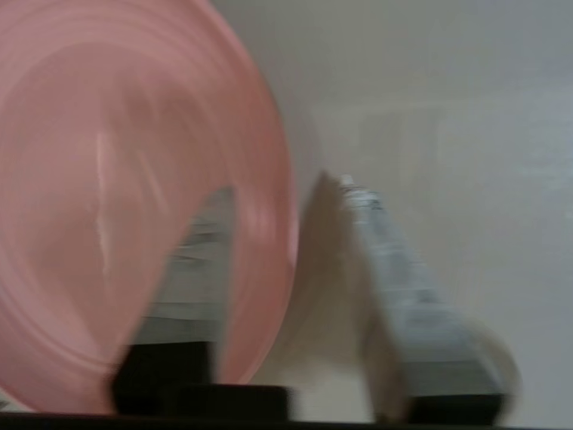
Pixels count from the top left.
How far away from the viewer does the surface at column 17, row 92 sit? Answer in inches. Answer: 6.8 in, roughly.
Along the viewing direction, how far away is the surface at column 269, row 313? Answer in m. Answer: Looks like 0.161 m.
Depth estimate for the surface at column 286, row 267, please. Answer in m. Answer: 0.157 m.
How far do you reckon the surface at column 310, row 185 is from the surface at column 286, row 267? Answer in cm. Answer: Somewhere around 3.5 cm.
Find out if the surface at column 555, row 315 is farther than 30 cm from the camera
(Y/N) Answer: N
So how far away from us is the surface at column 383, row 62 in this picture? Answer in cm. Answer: Maybe 13.3 cm.
